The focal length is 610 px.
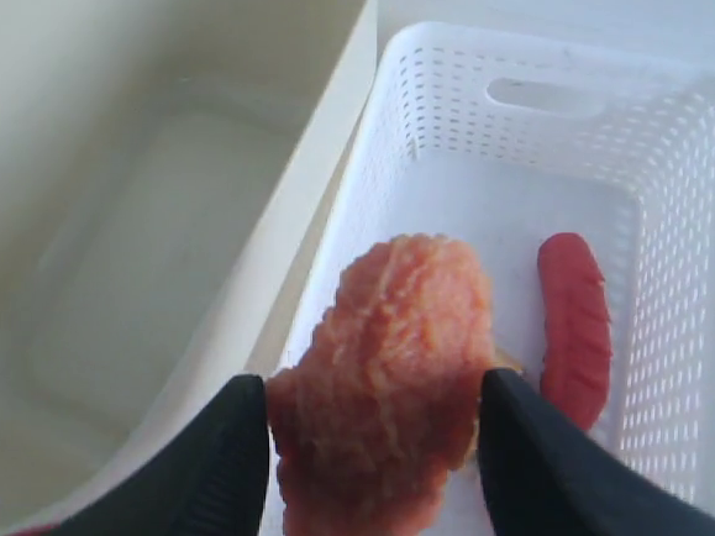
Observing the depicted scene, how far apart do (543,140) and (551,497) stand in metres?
0.258

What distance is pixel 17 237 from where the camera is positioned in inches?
12.64

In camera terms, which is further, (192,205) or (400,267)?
(192,205)

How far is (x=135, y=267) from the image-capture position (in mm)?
329

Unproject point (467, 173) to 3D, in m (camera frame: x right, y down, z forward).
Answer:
(0.060, -0.052, 0.332)

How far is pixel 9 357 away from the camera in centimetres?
31.5

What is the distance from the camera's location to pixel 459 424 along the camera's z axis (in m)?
0.114

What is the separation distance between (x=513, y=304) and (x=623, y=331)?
52mm

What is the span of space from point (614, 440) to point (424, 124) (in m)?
0.179

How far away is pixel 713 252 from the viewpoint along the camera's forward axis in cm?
22.8

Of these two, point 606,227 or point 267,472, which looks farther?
point 606,227

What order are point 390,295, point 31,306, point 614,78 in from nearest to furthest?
point 390,295
point 614,78
point 31,306

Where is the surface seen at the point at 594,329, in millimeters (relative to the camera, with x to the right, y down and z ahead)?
(107, 28, 276)

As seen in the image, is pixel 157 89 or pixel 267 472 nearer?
pixel 267 472

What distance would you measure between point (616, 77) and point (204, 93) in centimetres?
23.0

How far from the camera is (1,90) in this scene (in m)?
0.280

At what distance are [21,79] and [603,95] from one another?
0.269 metres

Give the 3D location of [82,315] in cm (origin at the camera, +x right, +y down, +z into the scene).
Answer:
(-14.3, 2.5, 32.1)

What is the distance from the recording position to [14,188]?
308 mm

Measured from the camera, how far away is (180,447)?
90 mm

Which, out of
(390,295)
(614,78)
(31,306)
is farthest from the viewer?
(31,306)

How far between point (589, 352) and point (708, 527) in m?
0.214

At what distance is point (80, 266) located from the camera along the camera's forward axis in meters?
0.331
